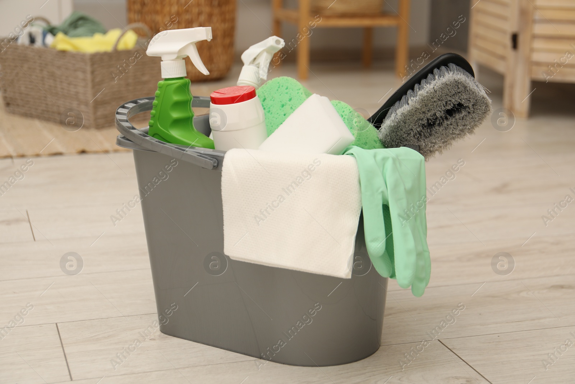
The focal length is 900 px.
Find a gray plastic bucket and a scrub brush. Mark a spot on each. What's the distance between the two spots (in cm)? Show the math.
Gray plastic bucket: pixel (231, 283), depth ≈ 118.4 cm
Scrub brush: pixel (433, 107), depth ≈ 116.0 cm
Gap in the image plane ≈ 34.7 cm
Depth gap = 118.4 - 116.0 = 2.4 cm
Straight-line distance = √(gap in the image plane² + depth gap²) = √(34.7² + 2.4²) = 34.8 cm
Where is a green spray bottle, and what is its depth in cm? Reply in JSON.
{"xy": [177, 87], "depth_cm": 117.4}
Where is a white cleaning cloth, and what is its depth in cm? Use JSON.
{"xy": [291, 209], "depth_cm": 109.1}
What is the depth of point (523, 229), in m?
1.65
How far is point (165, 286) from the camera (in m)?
1.24
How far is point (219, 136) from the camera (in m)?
1.19
